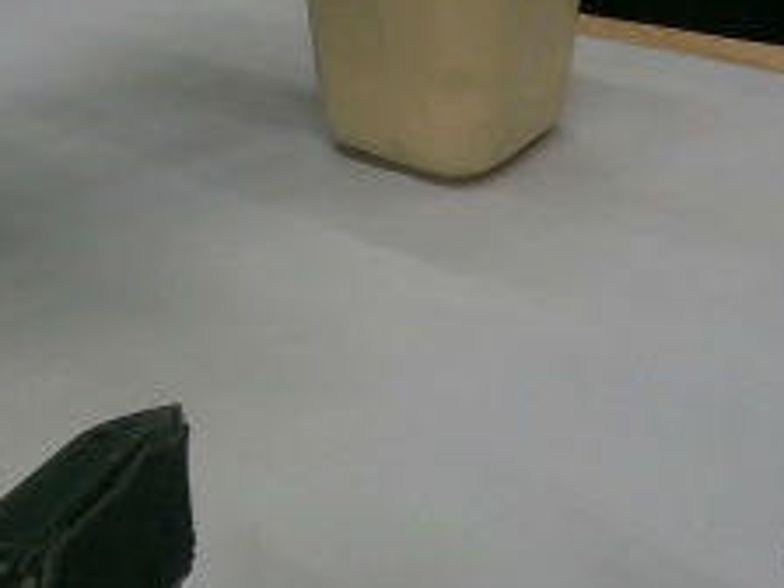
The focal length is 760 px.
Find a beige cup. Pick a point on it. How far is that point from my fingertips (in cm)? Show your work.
Where the fingertips would meet: at (479, 453), depth ≈ 11.2 cm
Beige cup: at (442, 61), depth ≈ 25.4 cm
Forward = object depth - fingertip depth = 25.4 - 11.2 = 14.2 cm
Right of the fingertips ≈ -0.1 cm
Down from the fingertips ≈ -12.3 cm
Total distance = √(forward² + right² + down²) = √(14.2² + (-0.1)² + (-12.3)²) = 18.8 cm
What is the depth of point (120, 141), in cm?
33.4
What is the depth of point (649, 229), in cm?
26.5
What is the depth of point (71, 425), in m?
0.205
